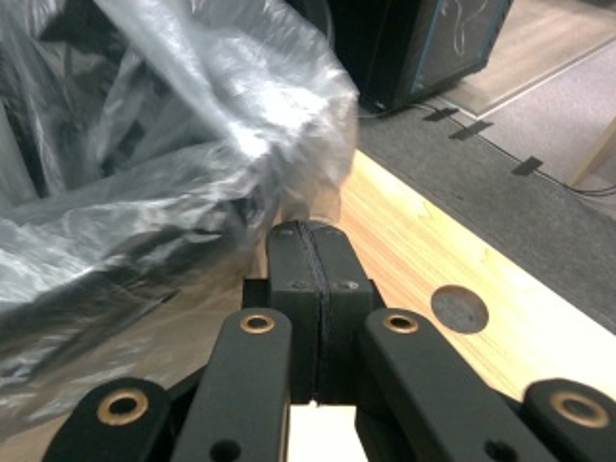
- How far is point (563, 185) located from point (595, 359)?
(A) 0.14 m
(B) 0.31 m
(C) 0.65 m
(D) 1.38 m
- D
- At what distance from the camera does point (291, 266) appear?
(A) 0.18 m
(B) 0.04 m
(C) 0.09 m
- C
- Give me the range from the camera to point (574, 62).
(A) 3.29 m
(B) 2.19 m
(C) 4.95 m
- B
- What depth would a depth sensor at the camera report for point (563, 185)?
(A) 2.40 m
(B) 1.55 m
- B
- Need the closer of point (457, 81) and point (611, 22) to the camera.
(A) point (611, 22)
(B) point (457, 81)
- B
